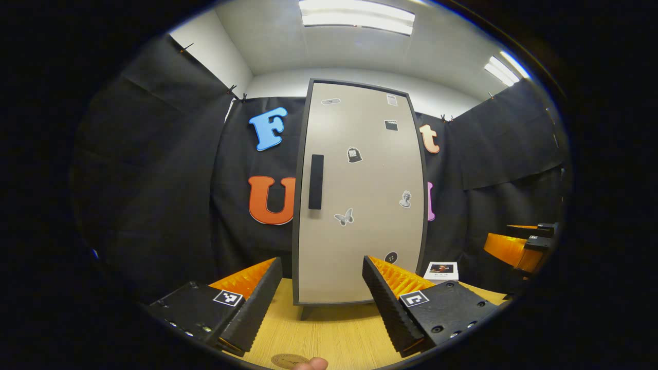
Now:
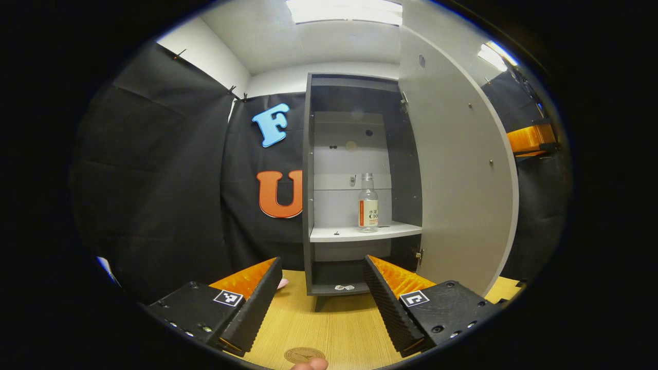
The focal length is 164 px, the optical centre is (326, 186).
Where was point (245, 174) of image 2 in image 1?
[237, 177]
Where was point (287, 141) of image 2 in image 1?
[282, 146]
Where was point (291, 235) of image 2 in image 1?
[279, 243]
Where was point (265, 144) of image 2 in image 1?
[260, 147]
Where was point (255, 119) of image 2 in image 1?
[252, 121]
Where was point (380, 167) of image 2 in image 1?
hidden
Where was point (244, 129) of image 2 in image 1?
[240, 131]
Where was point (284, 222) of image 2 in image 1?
[272, 229]
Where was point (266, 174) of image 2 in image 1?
[258, 179]
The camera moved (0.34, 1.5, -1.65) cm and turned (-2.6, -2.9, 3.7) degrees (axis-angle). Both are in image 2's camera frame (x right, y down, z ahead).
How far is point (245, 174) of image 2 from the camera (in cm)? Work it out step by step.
In image 1: (237, 177)
Lens distortion: too large to triangulate
Estimated depth ≈ 91.7 cm
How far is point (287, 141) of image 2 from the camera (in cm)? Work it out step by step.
In image 1: (282, 146)
Lens distortion: too large to triangulate
Estimated depth ≈ 97.1 cm
